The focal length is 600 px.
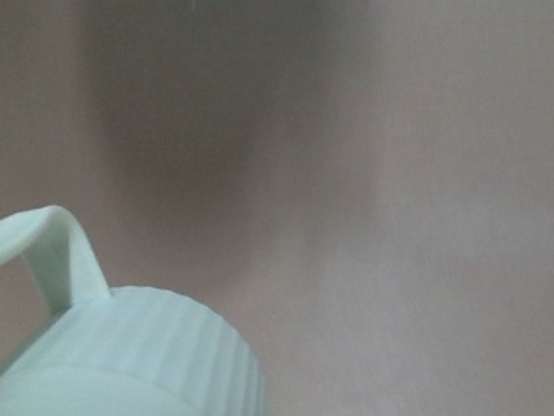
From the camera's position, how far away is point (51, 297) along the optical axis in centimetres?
16.5

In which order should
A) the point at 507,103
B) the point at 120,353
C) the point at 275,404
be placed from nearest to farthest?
the point at 120,353 → the point at 507,103 → the point at 275,404

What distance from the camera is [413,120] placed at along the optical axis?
0.30 meters

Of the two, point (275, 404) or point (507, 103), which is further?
point (275, 404)

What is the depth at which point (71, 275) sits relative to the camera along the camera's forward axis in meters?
0.16

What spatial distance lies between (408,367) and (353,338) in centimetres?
3.4

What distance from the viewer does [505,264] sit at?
11.89 inches

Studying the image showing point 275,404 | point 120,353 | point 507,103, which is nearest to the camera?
point 120,353

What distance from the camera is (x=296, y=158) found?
0.30 meters

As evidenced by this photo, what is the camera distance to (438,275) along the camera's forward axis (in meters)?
0.30

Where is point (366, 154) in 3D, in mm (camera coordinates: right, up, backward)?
(45, 27, -303)

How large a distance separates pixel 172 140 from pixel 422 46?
0.13 meters

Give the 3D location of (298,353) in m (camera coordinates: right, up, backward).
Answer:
(0.012, -0.078, -0.315)

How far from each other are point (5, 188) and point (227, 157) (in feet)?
0.39

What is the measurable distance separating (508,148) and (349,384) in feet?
0.49

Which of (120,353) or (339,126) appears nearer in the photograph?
(120,353)

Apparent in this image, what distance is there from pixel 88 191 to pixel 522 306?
0.772ft

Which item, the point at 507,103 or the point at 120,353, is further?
the point at 507,103

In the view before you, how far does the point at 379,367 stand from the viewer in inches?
12.29

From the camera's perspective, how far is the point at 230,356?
0.15m

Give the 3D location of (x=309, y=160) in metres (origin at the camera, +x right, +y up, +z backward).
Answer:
(0.017, 0.024, -0.305)

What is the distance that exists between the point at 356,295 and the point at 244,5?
0.515 feet

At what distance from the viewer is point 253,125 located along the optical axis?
0.30m
